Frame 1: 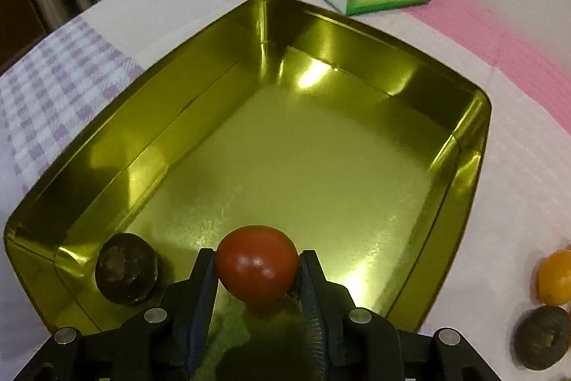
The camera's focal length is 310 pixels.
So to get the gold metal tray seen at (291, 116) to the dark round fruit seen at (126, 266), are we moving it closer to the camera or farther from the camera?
closer

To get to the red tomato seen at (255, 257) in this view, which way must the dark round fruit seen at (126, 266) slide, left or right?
right

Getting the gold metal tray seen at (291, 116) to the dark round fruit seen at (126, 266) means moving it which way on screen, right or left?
left

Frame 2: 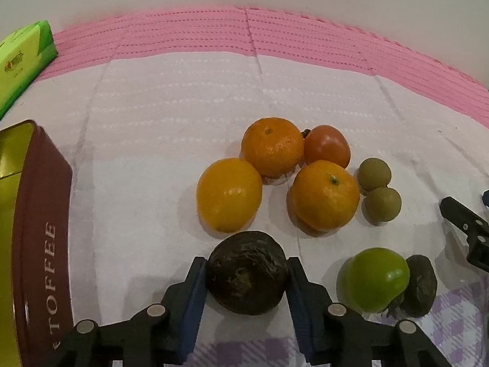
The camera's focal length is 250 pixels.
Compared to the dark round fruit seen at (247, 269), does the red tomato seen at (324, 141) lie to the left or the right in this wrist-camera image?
right

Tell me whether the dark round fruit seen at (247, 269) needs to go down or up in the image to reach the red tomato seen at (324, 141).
up

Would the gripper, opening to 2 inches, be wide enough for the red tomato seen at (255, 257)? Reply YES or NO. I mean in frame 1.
YES

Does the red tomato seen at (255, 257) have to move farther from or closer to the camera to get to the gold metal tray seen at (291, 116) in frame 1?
farther

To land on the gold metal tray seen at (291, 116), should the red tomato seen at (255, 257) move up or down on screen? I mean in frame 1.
up

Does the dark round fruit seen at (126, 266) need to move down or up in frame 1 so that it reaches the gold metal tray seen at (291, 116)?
up

